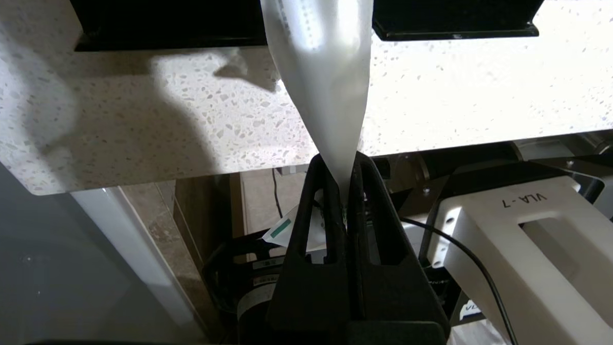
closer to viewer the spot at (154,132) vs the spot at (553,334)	spot at (154,132)
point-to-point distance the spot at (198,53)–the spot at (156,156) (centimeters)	8.9
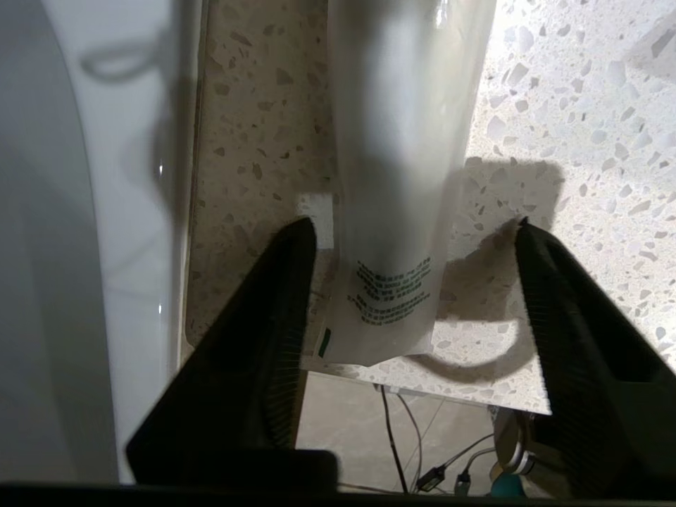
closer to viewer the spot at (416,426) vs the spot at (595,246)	spot at (595,246)
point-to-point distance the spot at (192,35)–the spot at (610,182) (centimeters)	10.9
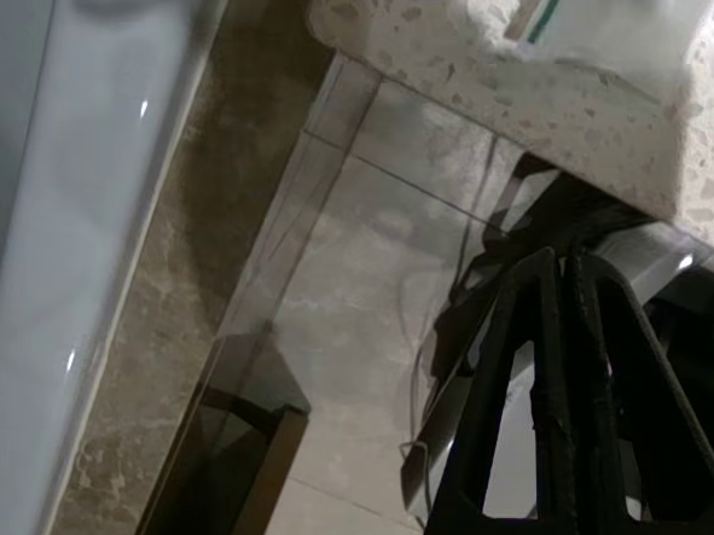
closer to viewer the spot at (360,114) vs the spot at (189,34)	spot at (189,34)
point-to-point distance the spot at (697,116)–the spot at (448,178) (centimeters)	94.9
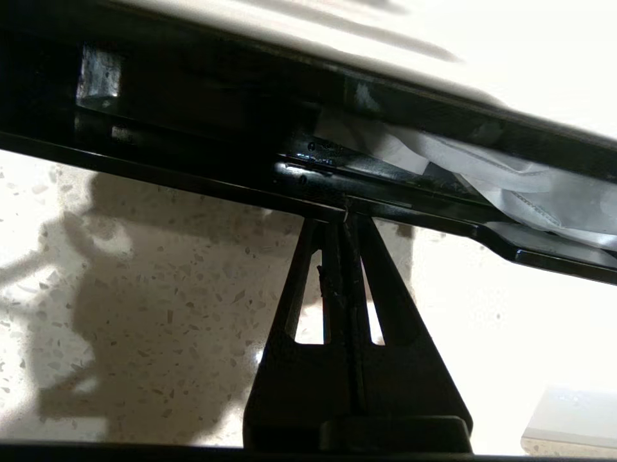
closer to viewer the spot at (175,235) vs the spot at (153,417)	spot at (175,235)
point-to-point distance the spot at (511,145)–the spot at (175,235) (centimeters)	11.4
